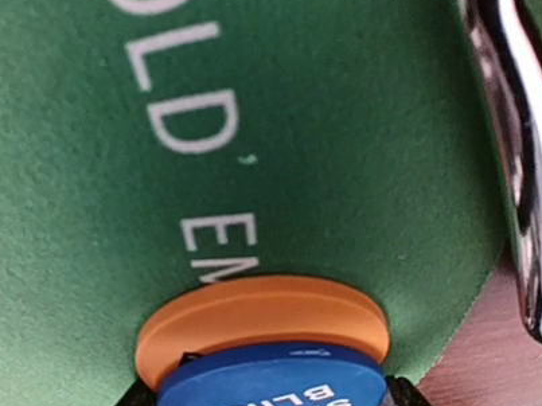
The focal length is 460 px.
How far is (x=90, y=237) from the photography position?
6.3 cm

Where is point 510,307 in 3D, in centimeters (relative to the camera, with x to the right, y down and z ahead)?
(5.5, 2.5, 9.4)

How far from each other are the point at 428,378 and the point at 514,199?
74 mm

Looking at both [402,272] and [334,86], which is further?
[402,272]

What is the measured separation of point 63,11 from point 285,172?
0.033 metres

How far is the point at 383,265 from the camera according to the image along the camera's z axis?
2.89 inches

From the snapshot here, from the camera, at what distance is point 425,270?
7.6 centimetres

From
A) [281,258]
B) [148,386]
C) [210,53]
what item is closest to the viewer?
[210,53]

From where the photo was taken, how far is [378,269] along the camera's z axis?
74 mm

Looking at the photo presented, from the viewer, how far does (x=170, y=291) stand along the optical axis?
7.2 cm

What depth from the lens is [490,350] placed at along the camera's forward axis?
0.107 m

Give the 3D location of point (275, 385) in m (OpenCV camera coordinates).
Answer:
(0.001, 0.033, 0.079)

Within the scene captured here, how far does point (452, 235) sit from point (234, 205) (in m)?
0.036

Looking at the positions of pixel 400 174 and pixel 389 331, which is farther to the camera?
pixel 389 331

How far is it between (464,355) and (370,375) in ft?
0.130

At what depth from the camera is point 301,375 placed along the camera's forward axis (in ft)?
0.256

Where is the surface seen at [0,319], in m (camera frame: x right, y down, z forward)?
(-0.051, 0.023, 0.075)

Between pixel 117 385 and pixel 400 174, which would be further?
pixel 117 385

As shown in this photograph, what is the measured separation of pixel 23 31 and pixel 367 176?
0.046 metres

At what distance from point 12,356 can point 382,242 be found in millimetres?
78

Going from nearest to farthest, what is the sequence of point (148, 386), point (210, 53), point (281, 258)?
point (210, 53) < point (281, 258) < point (148, 386)

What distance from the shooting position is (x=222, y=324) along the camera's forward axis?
0.072 metres

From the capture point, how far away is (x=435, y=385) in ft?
0.382
